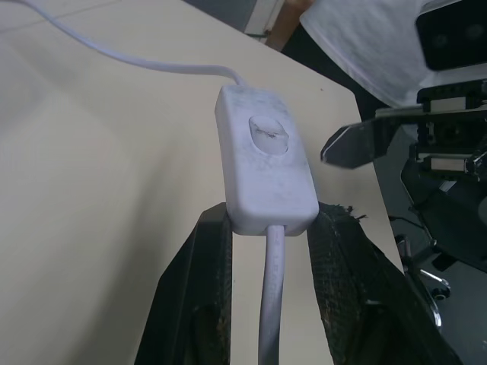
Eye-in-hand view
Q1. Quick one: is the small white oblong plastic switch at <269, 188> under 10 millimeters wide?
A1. No.

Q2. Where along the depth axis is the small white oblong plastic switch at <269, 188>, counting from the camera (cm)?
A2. Approx. 8.7 centimeters.

